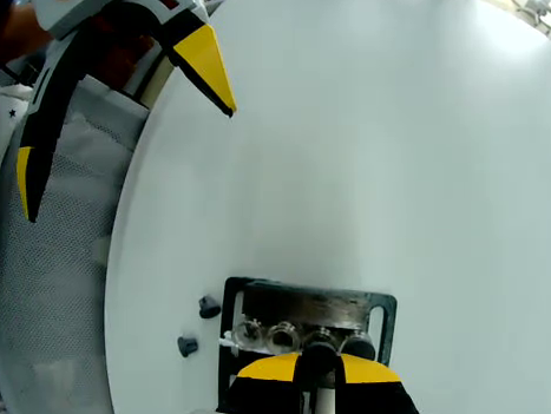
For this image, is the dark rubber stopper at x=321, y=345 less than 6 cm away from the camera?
No.
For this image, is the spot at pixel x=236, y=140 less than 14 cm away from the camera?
No.
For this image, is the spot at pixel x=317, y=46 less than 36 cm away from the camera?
Yes.
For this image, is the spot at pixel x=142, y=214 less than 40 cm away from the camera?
Yes.
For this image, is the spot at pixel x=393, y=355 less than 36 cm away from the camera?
Yes.
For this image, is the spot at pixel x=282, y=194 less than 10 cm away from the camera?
No.
